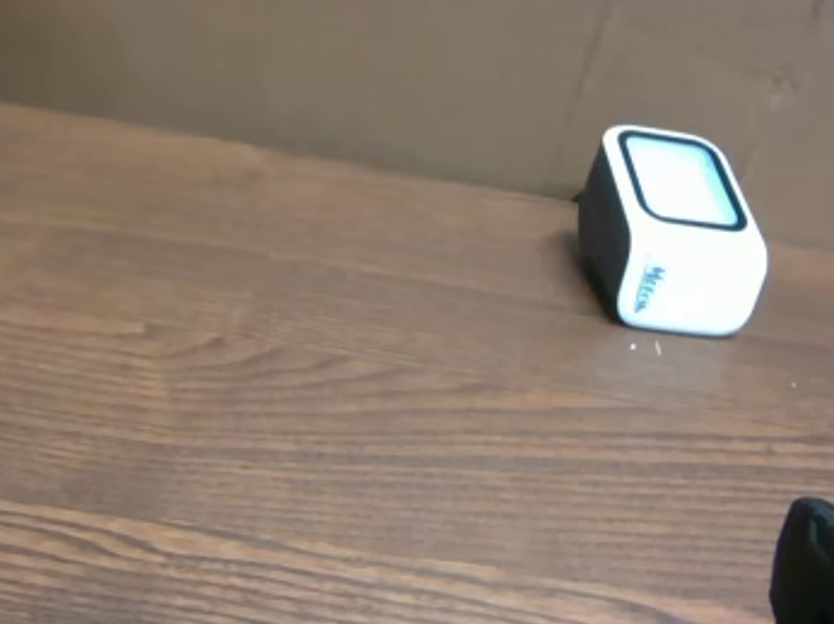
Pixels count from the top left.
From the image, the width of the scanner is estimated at 11.4 centimeters.
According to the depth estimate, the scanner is 46.1 centimeters from the camera.
